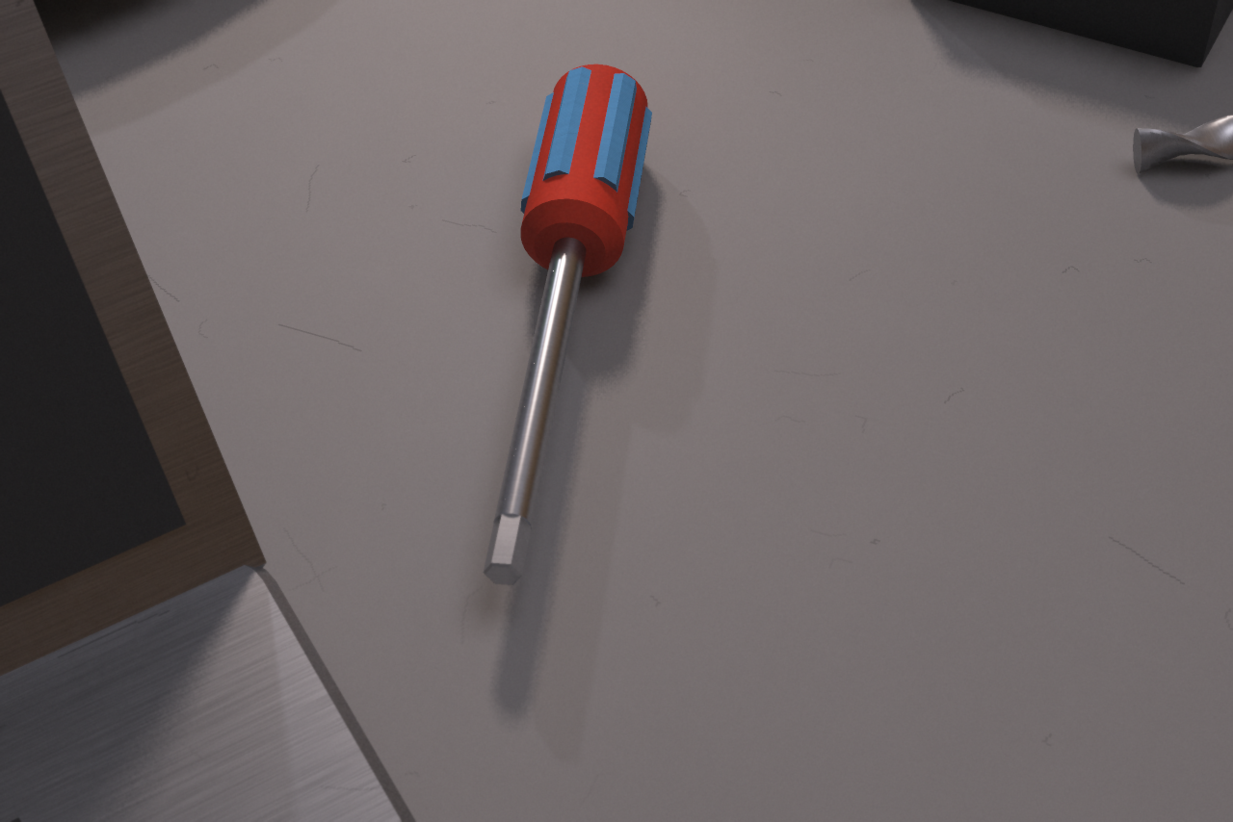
What's the depth of the screwdriver near [573, 244] in this frame? Answer in m. Round it.
Answer:
0.32 m
What's the depth of point [644, 200] in this frame? Answer in m. Round it.
Answer:
0.35 m
What's the depth of point [311, 716] in this frame? Answer in m. Round it.
Answer:
0.26 m
What's the depth of point [1, 33] in this frame? Answer in m. Round it.
Answer:
0.25 m
What's the depth of point [52, 205] in this frame? Answer in m. Round it.
Answer:
0.26 m
What's the depth of point [543, 21] in this frame? Answer in m. Round it.
Answer:
0.39 m
Tell me the distance from the camera to point [733, 429]. Answer in m. Round it.
Answer:
0.31 m
Can you tell how far point [280, 411] is from the camera? Answer in m. Round it.
Answer:
0.31 m
